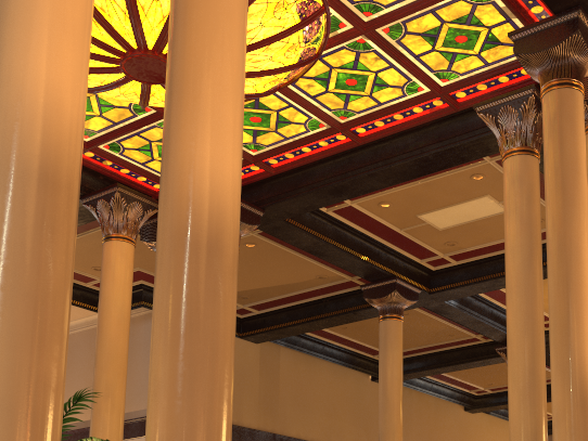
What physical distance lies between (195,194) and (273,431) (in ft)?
43.2

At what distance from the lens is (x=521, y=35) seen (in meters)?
8.22

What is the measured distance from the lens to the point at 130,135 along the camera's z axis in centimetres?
1093

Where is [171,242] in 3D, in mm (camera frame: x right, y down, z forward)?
(-508, 102, 4187)

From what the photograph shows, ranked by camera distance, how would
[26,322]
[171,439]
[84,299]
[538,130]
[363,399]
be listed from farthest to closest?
[363,399]
[84,299]
[538,130]
[171,439]
[26,322]

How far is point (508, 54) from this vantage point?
911cm

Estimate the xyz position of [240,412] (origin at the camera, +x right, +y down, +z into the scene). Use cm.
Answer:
(-92, 328, 1635)

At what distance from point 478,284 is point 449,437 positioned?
8.44 meters

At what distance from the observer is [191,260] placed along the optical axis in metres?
4.12

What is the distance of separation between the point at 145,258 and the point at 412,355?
6556 mm

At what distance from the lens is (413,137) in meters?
10.5

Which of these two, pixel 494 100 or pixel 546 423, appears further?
pixel 494 100

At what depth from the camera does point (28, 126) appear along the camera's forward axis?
3.65 m

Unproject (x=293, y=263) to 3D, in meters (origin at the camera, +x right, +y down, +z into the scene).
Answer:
(0.00, 0.64, 14.28)

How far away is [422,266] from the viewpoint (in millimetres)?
14116

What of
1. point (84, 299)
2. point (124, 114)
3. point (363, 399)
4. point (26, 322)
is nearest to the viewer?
point (26, 322)

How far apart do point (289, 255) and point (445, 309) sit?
112 inches

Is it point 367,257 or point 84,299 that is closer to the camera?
point 367,257

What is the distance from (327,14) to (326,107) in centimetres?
171

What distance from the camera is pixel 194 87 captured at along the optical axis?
14.6 feet

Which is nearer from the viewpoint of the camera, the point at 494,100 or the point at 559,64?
the point at 559,64

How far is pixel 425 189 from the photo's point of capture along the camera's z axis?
38.7 feet

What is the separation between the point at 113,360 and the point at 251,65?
3.88 metres
